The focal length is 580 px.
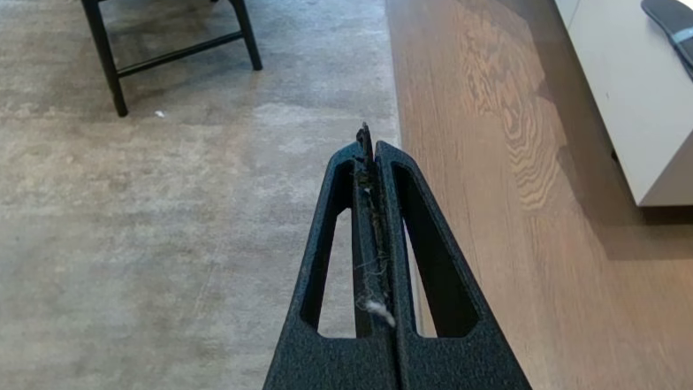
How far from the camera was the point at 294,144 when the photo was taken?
1.498 m

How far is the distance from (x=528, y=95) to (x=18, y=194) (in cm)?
137.6

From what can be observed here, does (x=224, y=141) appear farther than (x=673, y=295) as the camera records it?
Yes

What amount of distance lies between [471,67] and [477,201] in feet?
1.559

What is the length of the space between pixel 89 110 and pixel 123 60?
208 millimetres

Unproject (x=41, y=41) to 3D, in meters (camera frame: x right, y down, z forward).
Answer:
(-0.966, -0.485, 1.749)

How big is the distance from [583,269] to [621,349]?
18.7 centimetres

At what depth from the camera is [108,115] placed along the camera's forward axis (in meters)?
1.560

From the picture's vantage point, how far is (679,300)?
4.060ft

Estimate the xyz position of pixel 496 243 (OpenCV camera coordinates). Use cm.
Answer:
(34.1, 11.3, 132.2)

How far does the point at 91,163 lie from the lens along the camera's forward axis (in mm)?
1464

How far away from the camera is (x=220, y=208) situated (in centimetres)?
137.9

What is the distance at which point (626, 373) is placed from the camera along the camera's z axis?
3.755 ft

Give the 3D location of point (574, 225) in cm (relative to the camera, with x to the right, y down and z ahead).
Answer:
(53.0, 7.4, 135.0)

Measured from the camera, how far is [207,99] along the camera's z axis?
1595mm

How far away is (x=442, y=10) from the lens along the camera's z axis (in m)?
1.822

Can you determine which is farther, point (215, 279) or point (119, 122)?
point (119, 122)

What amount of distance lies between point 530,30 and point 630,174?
0.673m

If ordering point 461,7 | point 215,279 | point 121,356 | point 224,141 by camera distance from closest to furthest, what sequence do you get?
point 121,356 → point 215,279 → point 224,141 → point 461,7

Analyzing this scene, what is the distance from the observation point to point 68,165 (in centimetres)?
145.6

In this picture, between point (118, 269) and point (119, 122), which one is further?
point (119, 122)

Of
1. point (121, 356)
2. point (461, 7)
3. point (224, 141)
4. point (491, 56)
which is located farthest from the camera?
point (461, 7)

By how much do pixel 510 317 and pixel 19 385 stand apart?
1023 mm
